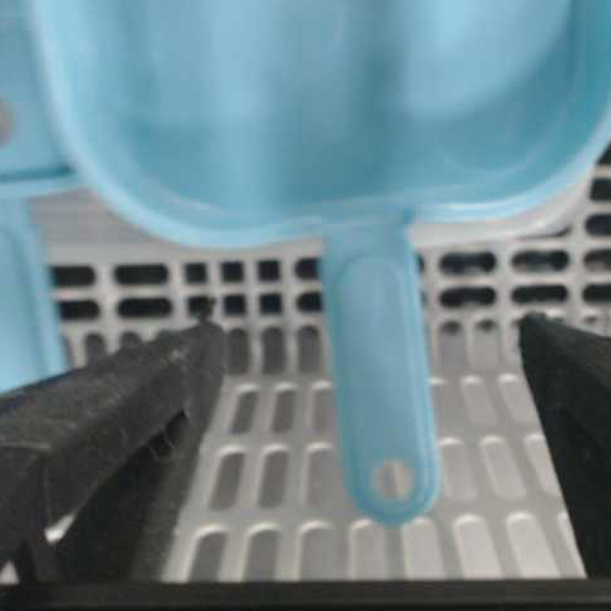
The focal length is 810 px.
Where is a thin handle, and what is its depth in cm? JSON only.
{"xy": [391, 461], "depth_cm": 21.7}
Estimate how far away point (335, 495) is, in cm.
26.1
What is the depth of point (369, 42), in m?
0.224
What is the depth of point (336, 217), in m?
0.214
